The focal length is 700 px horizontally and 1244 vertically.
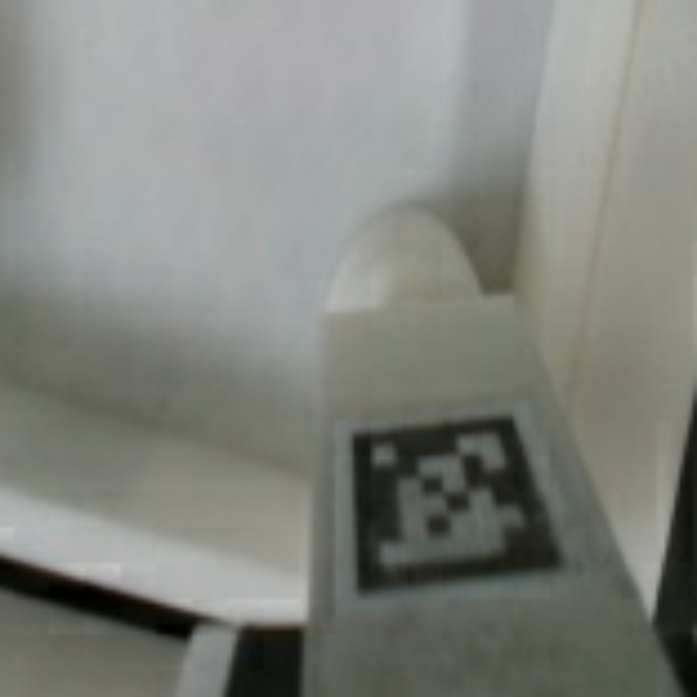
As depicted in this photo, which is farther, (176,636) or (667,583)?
(667,583)

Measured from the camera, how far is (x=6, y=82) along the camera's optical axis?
13.6 centimetres

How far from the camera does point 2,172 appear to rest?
0.14m

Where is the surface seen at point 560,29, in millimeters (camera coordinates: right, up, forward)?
(39, 33, 126)

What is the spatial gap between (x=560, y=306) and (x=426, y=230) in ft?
0.09

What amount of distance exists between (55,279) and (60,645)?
0.129 ft

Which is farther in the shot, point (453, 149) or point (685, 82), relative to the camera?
point (453, 149)

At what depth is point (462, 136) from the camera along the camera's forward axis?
0.14m

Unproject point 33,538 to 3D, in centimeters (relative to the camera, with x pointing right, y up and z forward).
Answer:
(-5.3, -1.8, 12.7)

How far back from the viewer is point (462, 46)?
0.438 feet

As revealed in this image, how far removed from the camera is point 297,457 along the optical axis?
0.15 m

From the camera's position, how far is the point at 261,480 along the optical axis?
145 millimetres

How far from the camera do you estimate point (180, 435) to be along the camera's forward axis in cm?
14.6

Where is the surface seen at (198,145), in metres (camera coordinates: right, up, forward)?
(-0.028, 0.022, 0.137)

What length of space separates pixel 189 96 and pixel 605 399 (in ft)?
0.27

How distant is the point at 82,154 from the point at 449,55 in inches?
2.76

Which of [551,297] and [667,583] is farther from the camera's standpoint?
[667,583]

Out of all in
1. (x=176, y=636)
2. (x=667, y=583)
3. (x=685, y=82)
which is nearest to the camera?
(x=685, y=82)

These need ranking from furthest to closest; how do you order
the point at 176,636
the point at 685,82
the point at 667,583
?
the point at 667,583, the point at 176,636, the point at 685,82

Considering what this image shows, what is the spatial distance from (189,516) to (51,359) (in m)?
0.04

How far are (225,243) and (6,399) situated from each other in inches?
1.79

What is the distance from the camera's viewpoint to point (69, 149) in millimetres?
138

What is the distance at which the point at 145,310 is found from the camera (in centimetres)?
14.2
